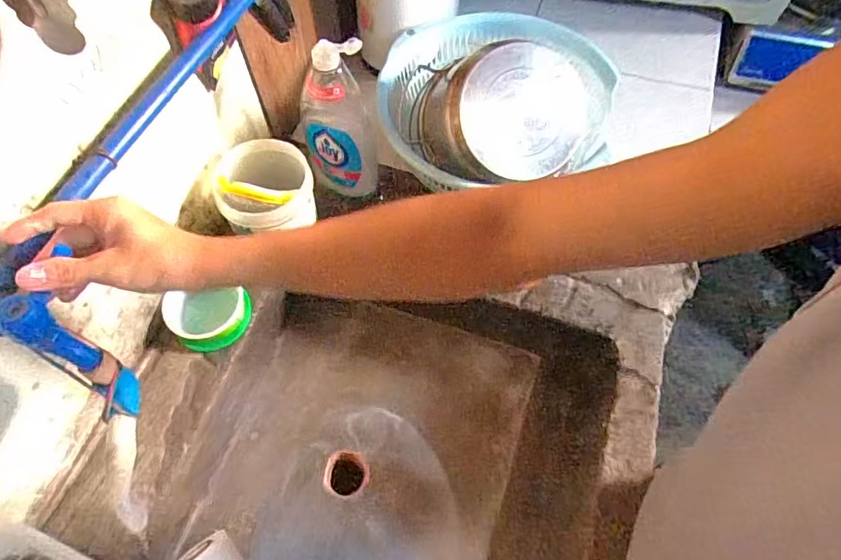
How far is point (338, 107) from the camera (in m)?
0.60
